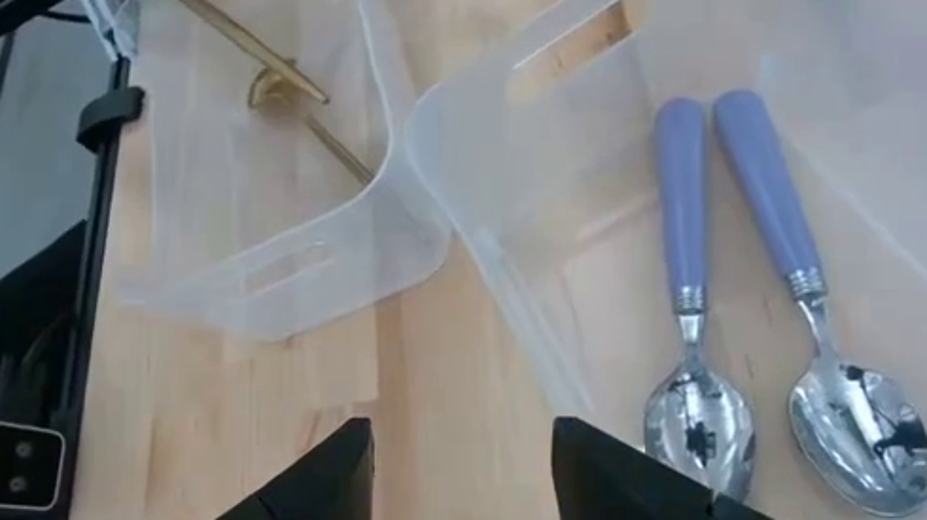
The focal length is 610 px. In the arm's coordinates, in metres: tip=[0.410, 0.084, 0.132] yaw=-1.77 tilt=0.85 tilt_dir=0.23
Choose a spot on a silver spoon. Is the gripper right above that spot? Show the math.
Silver spoon: pixel (857, 424)
Where the gripper would land: (608, 516)
Gap right in the image ≈ 0.083 m
Gap up in the image ≈ 0.024 m
Image right, in the arm's axes = (cos(yaw), sin(yaw)) = (cos(-1.77), sin(-1.77)) = (-0.198, -0.980)
Image up, in the arm's axes = (-sin(yaw), cos(yaw)) = (0.980, -0.198)
Move = gap right × image right + gap up × image up = 0.083 × (-0.198, -0.980) + 0.024 × (0.980, -0.198) = (0.007, -0.086) m
Target = tip + move = (0.410, 0.084) + (0.007, -0.086) = (0.417, -0.002) m
Length of the move = √(0.007² + (-0.086)²) = 0.086 m
Lined up (within 0.02 m)? 0.086 ≥ 0.02, so no
